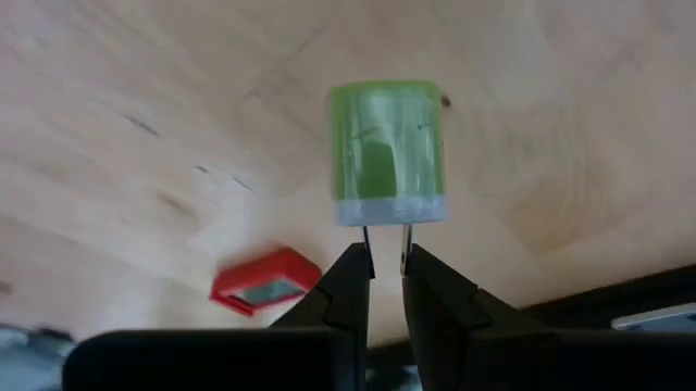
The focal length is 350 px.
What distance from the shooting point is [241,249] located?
0.600ft

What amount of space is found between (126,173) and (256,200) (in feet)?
0.167

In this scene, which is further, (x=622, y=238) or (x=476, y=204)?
(x=622, y=238)

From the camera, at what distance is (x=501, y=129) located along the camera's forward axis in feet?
0.421

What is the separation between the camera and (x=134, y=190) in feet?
0.481

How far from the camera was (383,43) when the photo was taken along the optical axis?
10.2 cm

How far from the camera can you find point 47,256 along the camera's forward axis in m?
0.183

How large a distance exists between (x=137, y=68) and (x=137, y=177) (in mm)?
51

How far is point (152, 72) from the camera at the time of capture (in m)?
0.107

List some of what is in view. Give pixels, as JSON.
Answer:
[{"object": "small green clip", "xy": [386, 153]}]

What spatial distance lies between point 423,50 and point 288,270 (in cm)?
12.8

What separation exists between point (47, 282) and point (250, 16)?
0.209 m

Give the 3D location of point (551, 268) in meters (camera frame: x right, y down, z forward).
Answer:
(0.120, 0.043, 0.210)

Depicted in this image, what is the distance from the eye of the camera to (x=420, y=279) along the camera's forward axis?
83mm

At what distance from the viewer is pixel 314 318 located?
62 millimetres

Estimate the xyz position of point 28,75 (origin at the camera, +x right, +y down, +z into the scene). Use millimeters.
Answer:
(-97, -37, 106)

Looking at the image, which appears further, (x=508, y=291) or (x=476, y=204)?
(x=508, y=291)

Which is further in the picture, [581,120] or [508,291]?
[508,291]
